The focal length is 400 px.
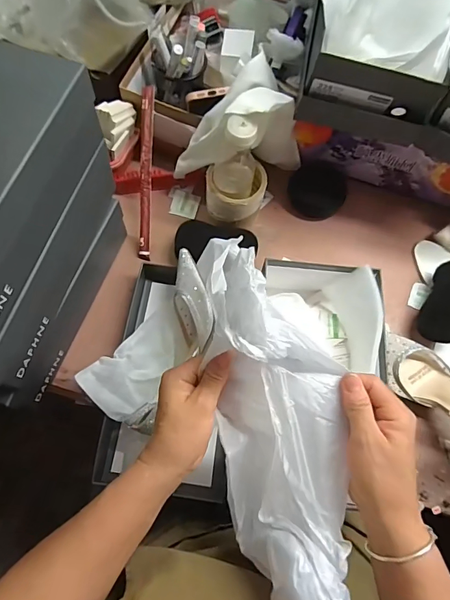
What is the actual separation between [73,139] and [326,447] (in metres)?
0.380

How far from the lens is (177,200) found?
66.0 centimetres

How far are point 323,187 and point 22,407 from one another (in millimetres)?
1018

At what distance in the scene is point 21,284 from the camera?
387 millimetres

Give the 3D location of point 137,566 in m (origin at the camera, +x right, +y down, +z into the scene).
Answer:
(-0.081, 0.246, 0.360)

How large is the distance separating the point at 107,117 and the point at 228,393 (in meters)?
0.470

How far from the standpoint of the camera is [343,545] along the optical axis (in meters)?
0.325

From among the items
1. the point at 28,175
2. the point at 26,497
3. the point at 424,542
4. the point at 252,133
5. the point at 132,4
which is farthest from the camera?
the point at 26,497

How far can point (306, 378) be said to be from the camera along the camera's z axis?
34.5 centimetres

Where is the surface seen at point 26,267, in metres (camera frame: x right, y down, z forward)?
(-0.196, -0.032, 0.388)

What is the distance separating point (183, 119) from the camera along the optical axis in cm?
60.2

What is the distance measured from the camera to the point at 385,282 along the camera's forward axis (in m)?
0.636

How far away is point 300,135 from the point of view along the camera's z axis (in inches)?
25.63

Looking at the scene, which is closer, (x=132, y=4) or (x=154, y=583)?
(x=154, y=583)

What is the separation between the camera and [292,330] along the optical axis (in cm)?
33.3

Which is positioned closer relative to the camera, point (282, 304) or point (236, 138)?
point (236, 138)

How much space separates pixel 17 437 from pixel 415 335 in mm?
1079

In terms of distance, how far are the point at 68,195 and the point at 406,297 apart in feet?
1.651

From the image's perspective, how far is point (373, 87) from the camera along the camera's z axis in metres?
0.492

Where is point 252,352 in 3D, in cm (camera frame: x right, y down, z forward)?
(2.2, 4.2, 32.0)

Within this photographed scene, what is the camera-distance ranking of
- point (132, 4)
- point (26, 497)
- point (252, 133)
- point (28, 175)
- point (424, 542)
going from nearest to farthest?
point (424, 542) < point (28, 175) < point (252, 133) < point (132, 4) < point (26, 497)

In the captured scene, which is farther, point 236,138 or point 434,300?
point 434,300

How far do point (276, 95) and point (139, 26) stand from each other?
27.7 centimetres
